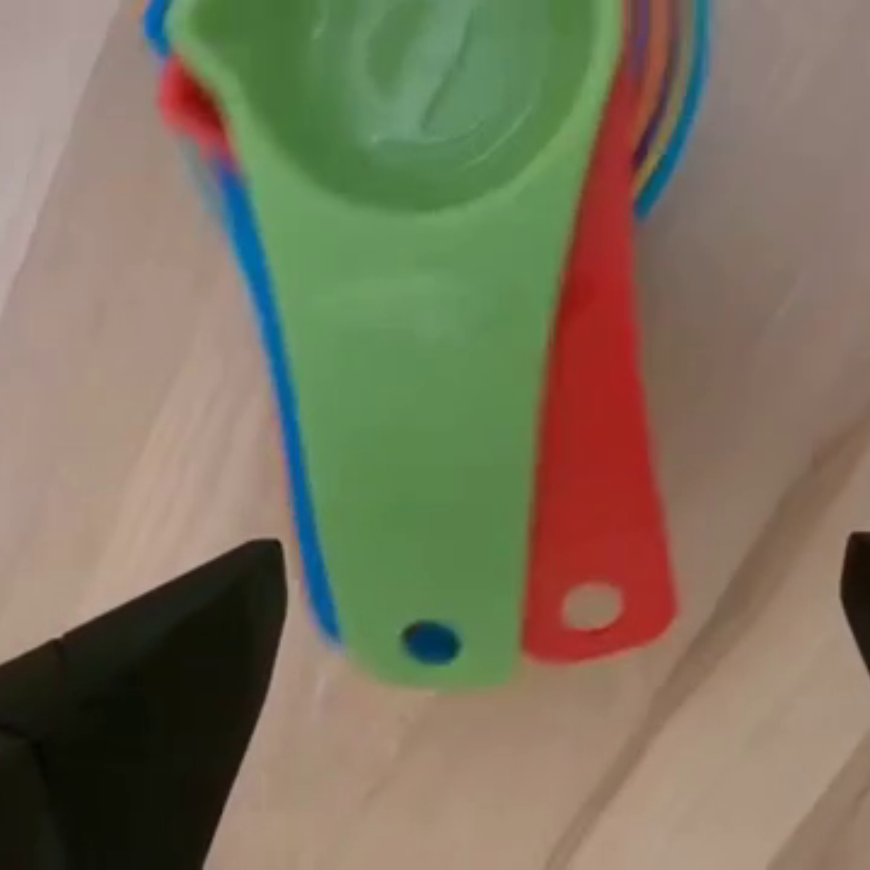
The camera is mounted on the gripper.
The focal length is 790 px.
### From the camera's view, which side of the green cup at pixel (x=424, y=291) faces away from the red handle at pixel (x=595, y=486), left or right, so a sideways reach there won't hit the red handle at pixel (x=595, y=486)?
left

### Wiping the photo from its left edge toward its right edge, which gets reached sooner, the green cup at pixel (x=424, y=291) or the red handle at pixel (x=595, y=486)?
the green cup

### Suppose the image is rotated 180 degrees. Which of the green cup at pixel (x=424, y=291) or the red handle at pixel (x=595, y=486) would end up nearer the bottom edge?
the green cup

